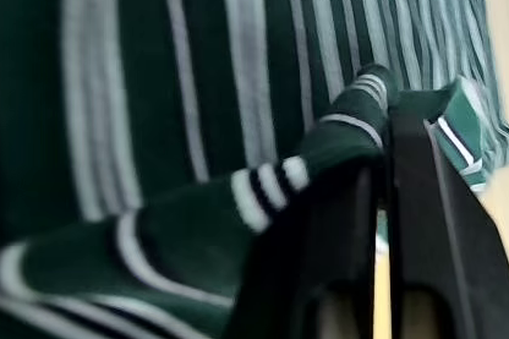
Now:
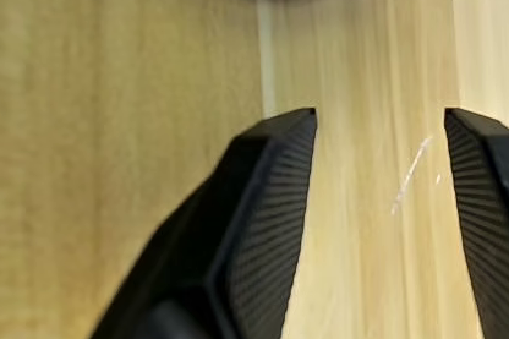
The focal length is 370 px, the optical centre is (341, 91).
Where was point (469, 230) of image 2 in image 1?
on the gripper
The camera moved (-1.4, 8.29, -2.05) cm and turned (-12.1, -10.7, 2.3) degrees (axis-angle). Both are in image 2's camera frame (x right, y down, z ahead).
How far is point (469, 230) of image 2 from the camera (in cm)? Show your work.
In image 1: it moves with the camera, so can't triangulate
Depth by eye: about 7.8 cm
